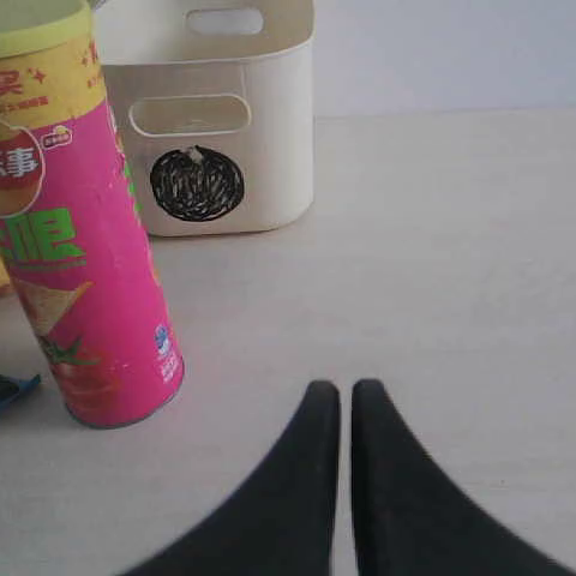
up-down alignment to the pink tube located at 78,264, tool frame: 0.021 m down
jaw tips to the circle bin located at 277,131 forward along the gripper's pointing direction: 0.326 m
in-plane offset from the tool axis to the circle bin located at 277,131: 0.049 m to the left / 0.013 m up
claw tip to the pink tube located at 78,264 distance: 0.192 m
